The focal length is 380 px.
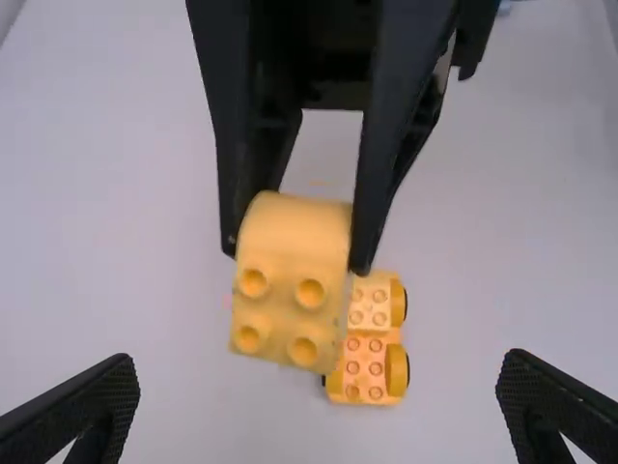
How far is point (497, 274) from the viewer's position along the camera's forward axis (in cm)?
31.5

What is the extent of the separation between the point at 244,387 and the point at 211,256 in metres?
0.11

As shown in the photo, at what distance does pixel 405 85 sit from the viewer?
92 millimetres

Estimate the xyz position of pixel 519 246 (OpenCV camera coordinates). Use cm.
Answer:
(17.5, 1.0, 32.5)

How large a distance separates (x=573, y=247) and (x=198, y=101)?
1.235 ft

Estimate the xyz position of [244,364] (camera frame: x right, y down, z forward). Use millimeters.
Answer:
(-55, 98, 285)

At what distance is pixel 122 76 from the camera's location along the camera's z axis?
390 millimetres

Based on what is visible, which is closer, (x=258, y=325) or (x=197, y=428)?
(x=258, y=325)

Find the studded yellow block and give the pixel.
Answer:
[291, 289]

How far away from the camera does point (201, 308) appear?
300 mm

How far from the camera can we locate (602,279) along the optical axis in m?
0.31

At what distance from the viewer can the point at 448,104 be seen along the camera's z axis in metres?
0.38

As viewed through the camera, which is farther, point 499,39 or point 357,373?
point 499,39

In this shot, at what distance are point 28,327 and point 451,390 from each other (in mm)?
331

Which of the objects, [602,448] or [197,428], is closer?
[602,448]

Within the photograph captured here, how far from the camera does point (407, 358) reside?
26.9cm

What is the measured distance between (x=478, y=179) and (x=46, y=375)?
1.288 ft

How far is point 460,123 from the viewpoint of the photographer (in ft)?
1.22
